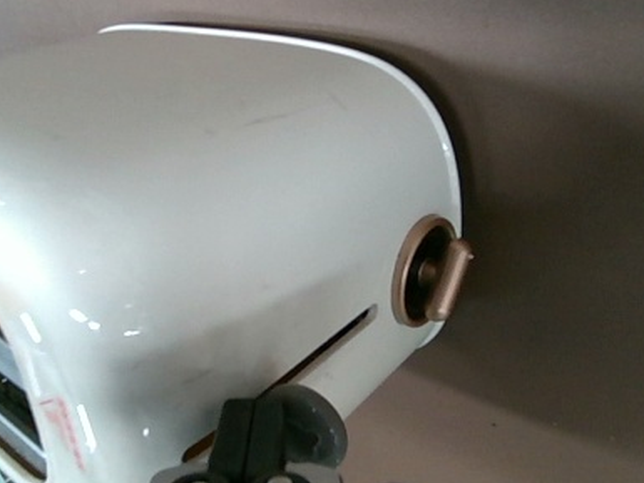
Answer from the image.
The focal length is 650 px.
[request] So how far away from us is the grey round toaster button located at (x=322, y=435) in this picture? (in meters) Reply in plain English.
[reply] The camera is separated from the grey round toaster button located at (x=322, y=435) by 0.157 m.
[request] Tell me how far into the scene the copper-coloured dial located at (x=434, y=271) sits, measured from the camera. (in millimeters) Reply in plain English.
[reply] The distance from the camera to the copper-coloured dial located at (x=434, y=271) is 216 mm.
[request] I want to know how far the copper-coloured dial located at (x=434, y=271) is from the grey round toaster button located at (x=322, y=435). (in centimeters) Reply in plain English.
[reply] The distance separating the copper-coloured dial located at (x=434, y=271) and the grey round toaster button located at (x=322, y=435) is roughly 7.9 cm.
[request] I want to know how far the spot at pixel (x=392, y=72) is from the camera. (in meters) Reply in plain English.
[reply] Relative to the camera, the spot at pixel (x=392, y=72) sits at a depth of 0.230 m.
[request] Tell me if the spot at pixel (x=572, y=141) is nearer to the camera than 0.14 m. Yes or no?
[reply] No
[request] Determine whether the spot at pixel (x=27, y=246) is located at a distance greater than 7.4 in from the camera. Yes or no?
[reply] No
